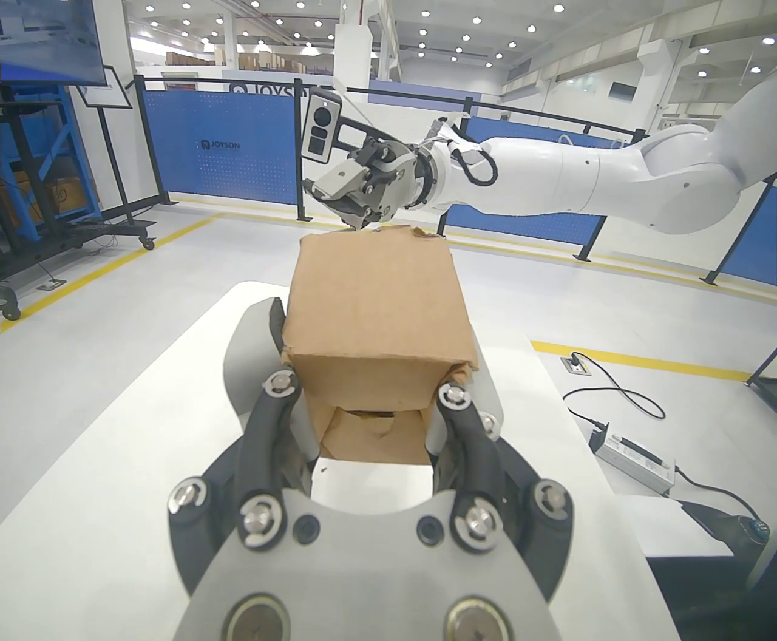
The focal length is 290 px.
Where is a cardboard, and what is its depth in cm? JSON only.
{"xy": [376, 328], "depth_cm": 10.1}
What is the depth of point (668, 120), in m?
3.943
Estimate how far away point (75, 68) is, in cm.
144.0
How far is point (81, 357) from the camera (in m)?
1.149
